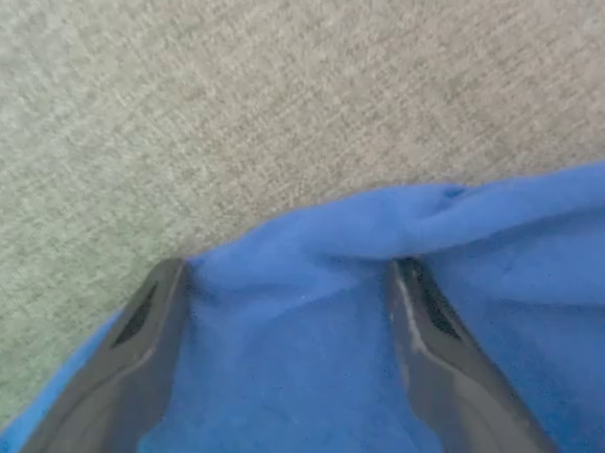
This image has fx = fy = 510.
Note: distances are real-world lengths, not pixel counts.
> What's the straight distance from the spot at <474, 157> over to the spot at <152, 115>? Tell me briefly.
Estimated: 6.5 centimetres.
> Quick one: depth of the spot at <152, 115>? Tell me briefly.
10.2 centimetres, roughly.
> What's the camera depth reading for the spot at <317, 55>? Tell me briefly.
I'd estimate 10.2 centimetres.
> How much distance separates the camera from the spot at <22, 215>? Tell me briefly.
10.2 centimetres, roughly.
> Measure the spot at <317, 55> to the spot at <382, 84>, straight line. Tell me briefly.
1.4 centimetres
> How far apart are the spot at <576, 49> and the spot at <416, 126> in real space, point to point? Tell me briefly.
3.7 centimetres
